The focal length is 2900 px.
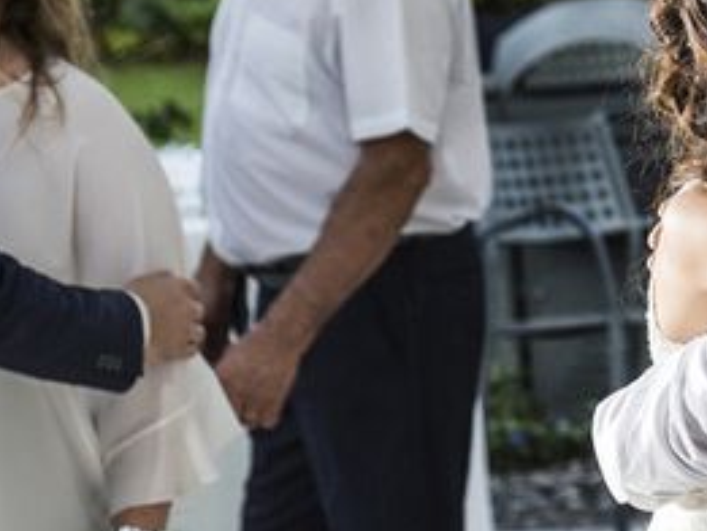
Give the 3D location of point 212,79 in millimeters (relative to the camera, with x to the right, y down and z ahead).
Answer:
(-214, -282, 4430)

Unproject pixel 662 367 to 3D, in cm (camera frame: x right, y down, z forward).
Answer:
(26, 9, 247)

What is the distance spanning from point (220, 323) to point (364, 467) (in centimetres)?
48

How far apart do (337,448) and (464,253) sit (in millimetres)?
369

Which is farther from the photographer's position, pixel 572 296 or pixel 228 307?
pixel 572 296

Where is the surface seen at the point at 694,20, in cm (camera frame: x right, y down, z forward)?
(28, -20, 239)

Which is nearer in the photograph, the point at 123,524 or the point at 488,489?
the point at 123,524

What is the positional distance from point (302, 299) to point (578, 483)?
3.47 meters

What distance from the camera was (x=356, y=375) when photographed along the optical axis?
4.26 m

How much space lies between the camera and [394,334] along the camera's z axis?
4284 mm

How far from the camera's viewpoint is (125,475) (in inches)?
143

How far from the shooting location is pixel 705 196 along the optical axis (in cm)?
245

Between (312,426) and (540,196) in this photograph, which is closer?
(312,426)

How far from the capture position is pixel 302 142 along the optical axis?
4.27 meters

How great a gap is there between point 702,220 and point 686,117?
3.8 inches

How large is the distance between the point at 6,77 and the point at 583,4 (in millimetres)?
5374

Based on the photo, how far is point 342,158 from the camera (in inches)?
168

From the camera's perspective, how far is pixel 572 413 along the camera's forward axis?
8146 millimetres

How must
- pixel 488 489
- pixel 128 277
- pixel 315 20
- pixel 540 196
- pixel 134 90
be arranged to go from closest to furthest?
1. pixel 128 277
2. pixel 315 20
3. pixel 488 489
4. pixel 540 196
5. pixel 134 90

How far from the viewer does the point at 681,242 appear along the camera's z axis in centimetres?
245

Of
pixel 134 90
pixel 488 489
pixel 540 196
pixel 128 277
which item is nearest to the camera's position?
pixel 128 277

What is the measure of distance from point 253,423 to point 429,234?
42 centimetres

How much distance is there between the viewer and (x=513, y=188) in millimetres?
8111
